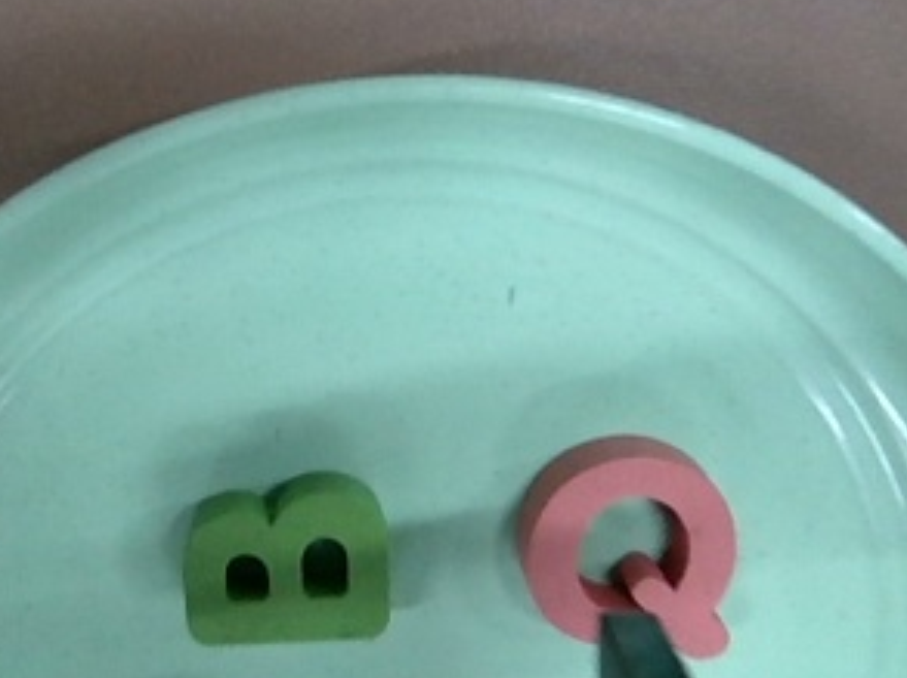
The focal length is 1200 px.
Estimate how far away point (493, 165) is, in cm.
16.7
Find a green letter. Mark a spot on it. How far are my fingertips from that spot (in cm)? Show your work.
Where the fingertips would meet: at (253, 639), depth ≈ 16.4 cm
Green letter: at (286, 568), depth ≈ 17.8 cm
Ahead = object depth - fingertip depth = 17.8 - 16.4 = 1.4 cm
Right of the fingertips ≈ 0.4 cm
Down from the fingertips ≈ -0.5 cm
Total distance = sqrt(ahead^2 + right^2 + down^2) = sqrt(1.4^2 + 0.4^2 + (-0.5)^2) = 1.5 cm
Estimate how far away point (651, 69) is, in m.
0.18
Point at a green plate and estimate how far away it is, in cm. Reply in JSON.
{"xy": [419, 289], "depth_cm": 17.7}
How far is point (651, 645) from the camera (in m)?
0.14
